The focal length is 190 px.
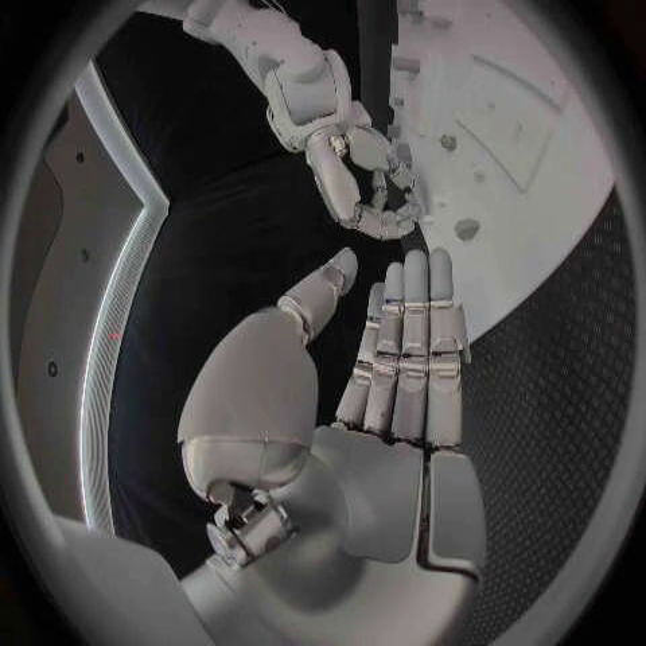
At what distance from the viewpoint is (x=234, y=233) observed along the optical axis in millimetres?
1034

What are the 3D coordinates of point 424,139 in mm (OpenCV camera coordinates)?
(151, -224, 206)

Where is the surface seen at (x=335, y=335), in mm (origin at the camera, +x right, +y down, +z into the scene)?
(33, 44, 673)

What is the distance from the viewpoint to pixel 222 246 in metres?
0.992

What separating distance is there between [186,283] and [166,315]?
0.641 ft

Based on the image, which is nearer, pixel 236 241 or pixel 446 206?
pixel 446 206

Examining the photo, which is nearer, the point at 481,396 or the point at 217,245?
the point at 481,396

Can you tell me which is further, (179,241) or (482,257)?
(179,241)

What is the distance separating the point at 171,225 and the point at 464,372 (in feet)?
6.364

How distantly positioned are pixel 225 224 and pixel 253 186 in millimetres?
382

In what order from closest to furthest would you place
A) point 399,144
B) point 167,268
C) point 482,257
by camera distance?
point 482,257, point 399,144, point 167,268

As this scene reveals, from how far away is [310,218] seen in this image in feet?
3.419

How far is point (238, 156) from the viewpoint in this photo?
1.273 metres

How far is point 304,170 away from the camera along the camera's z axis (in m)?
1.274

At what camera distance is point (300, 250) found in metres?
0.942

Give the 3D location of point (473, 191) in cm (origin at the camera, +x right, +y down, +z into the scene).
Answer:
(16.1, -11.3, 14.4)

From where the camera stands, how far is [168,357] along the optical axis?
720 millimetres

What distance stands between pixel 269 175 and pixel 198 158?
693mm

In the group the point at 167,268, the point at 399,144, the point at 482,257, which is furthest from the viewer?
the point at 167,268

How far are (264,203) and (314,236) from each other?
478mm

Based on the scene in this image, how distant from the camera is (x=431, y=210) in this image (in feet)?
0.711

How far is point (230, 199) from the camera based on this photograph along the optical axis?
3.953 ft

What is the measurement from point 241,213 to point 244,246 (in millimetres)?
310
